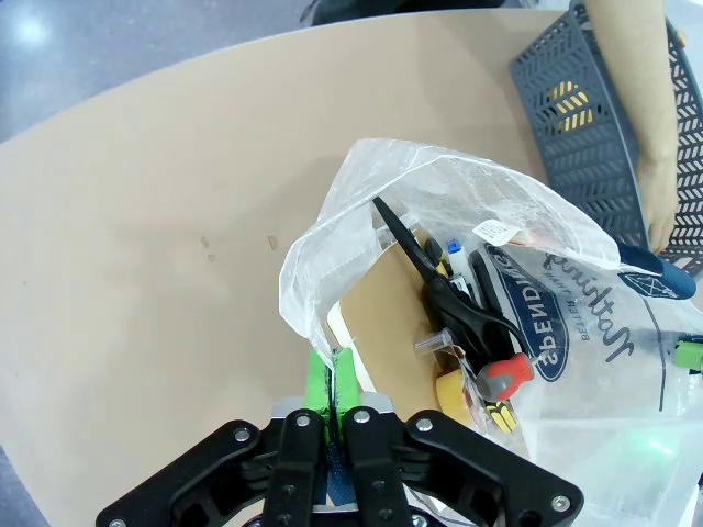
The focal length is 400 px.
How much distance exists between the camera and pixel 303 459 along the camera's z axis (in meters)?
0.086

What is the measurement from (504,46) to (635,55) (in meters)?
0.165

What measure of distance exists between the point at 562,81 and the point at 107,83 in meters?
1.375

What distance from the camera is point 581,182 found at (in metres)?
0.332

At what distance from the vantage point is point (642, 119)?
0.928ft

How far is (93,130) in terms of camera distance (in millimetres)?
300

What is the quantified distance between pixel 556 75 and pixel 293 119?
0.826 feet

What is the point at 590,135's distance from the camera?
296 millimetres

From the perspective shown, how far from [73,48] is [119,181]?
4.325ft

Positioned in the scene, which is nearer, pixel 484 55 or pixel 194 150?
pixel 194 150

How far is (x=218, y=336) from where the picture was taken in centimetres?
32.9

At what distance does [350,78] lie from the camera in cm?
34.8

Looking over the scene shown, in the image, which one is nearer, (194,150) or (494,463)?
(494,463)

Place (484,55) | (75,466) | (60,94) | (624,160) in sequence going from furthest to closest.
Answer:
1. (60,94)
2. (484,55)
3. (75,466)
4. (624,160)

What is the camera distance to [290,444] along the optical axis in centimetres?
9.2

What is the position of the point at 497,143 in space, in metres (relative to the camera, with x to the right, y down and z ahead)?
(0.151, -0.130, 0.379)

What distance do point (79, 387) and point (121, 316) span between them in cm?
8.6

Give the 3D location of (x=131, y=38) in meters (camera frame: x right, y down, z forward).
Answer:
(-0.776, -0.813, 1.087)

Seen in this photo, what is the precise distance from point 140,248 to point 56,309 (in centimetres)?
10.5

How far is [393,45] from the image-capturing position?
1.169 feet

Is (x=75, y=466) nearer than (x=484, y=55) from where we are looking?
Yes

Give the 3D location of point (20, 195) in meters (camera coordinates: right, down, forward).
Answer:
(-0.319, -0.071, 0.284)

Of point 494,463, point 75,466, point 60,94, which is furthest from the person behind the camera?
point 60,94
